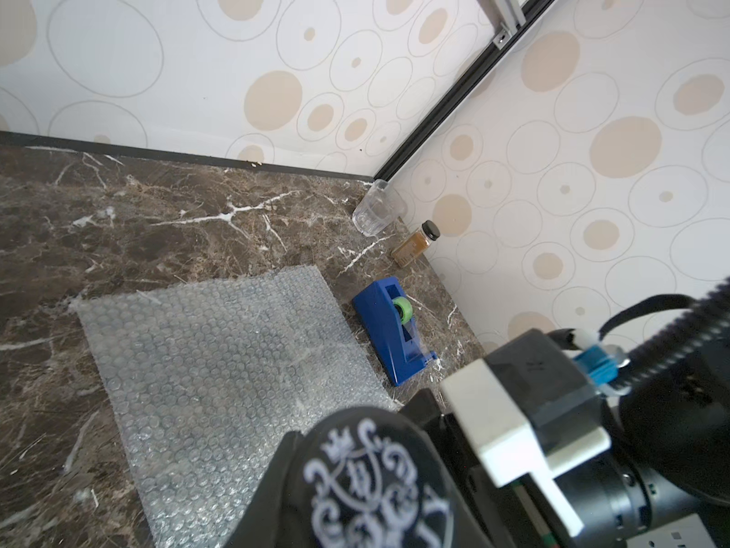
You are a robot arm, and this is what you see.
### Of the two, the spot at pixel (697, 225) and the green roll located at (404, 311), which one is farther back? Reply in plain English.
For the spot at pixel (697, 225) versus the green roll located at (404, 311), the deeper object is the spot at pixel (697, 225).

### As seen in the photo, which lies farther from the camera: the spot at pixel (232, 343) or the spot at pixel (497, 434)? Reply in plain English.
Looking at the spot at pixel (232, 343) and the spot at pixel (497, 434), the one further back is the spot at pixel (232, 343).

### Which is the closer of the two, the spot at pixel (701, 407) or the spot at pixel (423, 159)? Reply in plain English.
Of the spot at pixel (701, 407) and the spot at pixel (423, 159), nearest the camera position is the spot at pixel (701, 407).

